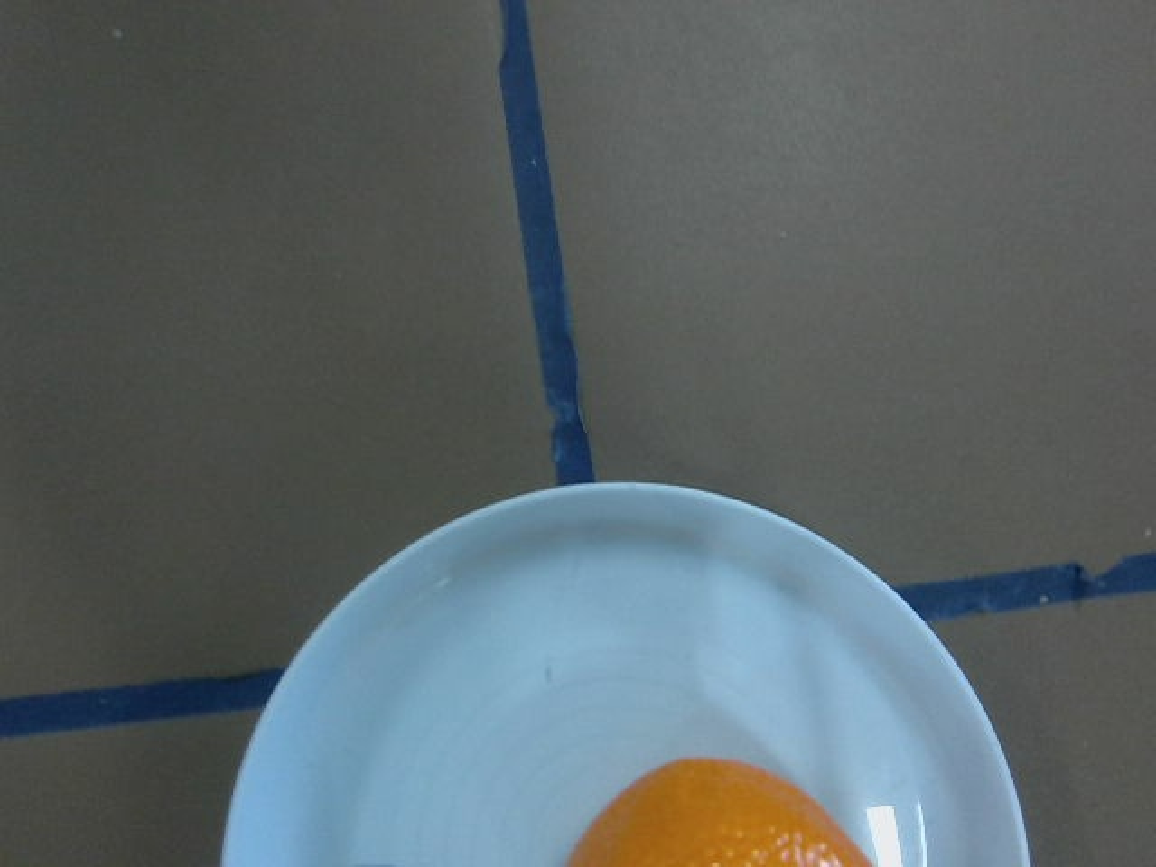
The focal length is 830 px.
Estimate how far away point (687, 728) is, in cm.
21.5
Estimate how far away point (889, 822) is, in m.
0.21
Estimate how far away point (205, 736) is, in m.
0.22
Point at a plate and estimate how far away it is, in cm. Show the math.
Position in the image: (580, 636)
Opposite edges: (284, 675), (963, 675)
Apparent span = 963 − 284 = 679 px
True span ≈ 16.8 cm
Depth = focal length × true span ÷ apparent span = 830 × 16.8 ÷ 679 = 20.5 cm
